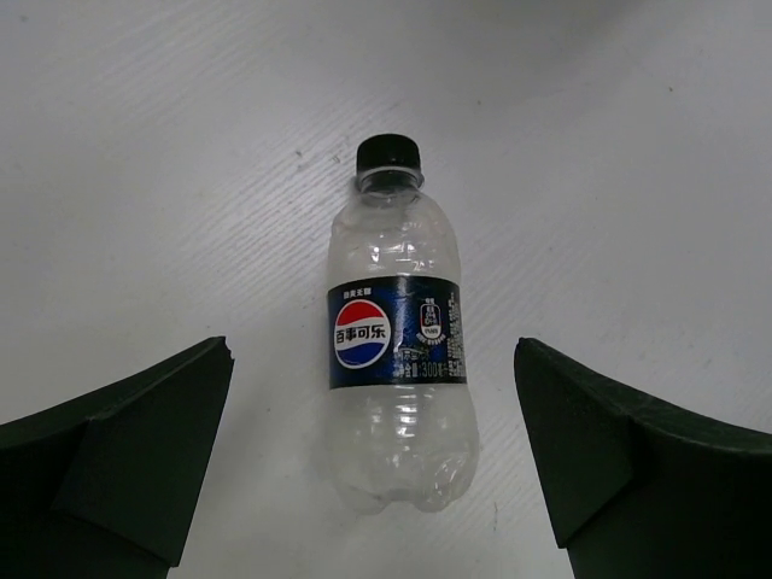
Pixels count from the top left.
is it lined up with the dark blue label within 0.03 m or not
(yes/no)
Yes

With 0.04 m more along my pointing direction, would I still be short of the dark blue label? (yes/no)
No

